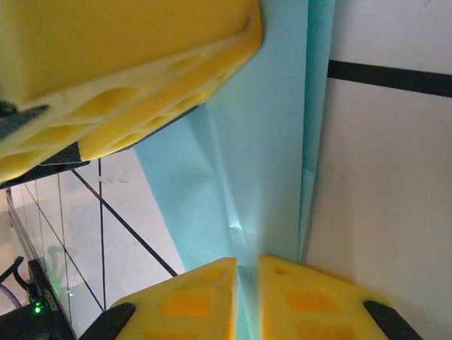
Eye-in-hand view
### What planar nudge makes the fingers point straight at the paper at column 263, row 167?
Right 0.004 meters; up 0.033 meters.

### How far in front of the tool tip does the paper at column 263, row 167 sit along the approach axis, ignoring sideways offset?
0.007 meters.

